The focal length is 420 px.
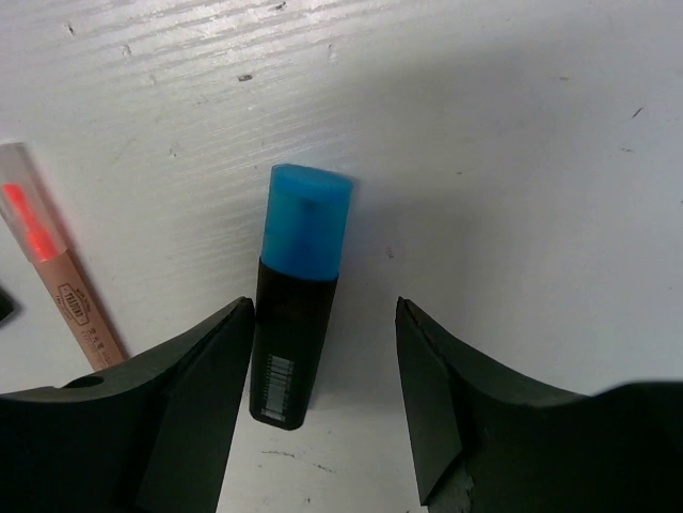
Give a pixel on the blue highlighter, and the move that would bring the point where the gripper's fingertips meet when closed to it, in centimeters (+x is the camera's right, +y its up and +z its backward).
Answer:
(301,268), offset (-0.7, 1.5, 1.5)

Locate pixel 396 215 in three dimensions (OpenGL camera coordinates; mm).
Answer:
(19, 16, -144)

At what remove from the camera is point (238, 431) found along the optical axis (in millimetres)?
190

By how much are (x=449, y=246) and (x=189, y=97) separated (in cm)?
9.9

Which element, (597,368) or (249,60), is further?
(597,368)

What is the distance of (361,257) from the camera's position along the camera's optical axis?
0.151 metres

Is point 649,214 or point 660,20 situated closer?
point 660,20

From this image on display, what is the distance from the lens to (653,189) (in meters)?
0.139

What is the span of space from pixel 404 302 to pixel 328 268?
3.0 centimetres

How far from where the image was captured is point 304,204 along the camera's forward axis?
0.416 ft

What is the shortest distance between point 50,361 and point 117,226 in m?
0.075

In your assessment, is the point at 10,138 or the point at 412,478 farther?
the point at 412,478

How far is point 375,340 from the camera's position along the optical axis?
167 millimetres

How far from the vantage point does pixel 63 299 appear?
15.0 cm

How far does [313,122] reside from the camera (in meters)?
0.131

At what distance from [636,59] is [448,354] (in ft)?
0.347

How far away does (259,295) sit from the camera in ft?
0.476

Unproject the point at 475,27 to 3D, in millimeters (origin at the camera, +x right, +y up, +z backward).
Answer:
(38, 68, -119)
